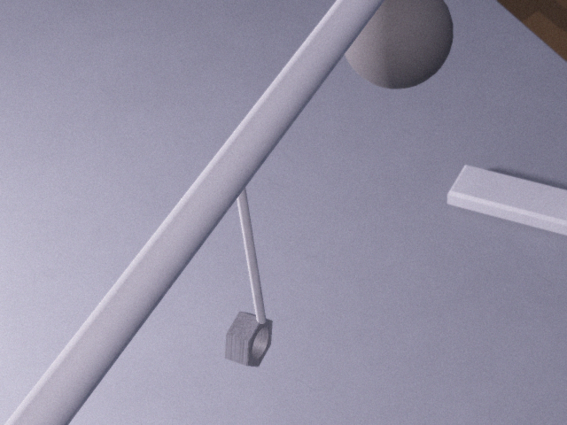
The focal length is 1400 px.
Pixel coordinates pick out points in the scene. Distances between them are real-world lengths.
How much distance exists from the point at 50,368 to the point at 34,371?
0.479 m

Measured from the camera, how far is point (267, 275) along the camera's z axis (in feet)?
2.810

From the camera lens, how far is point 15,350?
83.2 cm

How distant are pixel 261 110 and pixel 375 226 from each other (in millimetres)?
470

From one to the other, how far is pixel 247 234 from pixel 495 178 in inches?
18.89

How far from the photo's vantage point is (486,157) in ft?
3.005

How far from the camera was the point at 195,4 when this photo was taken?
42.32 inches

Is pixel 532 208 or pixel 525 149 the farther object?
pixel 525 149

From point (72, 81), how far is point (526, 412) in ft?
1.428

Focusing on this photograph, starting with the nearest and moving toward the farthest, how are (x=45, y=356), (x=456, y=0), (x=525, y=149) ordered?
(x=45, y=356)
(x=525, y=149)
(x=456, y=0)

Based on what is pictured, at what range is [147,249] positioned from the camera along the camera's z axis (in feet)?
1.238

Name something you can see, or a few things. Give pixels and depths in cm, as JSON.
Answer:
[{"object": "nut", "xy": [248, 340], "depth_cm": 45.0}]

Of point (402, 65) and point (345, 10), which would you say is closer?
point (345, 10)

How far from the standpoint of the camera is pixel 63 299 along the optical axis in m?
0.859

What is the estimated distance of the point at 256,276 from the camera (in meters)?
0.439

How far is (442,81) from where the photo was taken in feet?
3.209

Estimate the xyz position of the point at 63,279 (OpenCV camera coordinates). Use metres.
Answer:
(-0.137, 0.042, 0.871)

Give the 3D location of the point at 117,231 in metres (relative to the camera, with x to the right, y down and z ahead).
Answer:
(-0.106, 0.012, 0.898)
